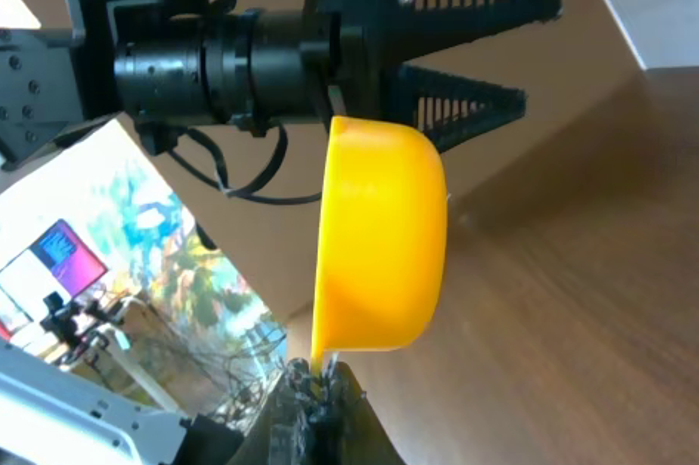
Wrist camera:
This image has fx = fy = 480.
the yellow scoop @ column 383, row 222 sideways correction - Right 0.5 in.
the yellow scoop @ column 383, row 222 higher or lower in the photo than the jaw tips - Higher.
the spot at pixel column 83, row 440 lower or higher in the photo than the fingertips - Lower.
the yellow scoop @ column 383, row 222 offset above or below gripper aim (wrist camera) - Up 1.0 in.
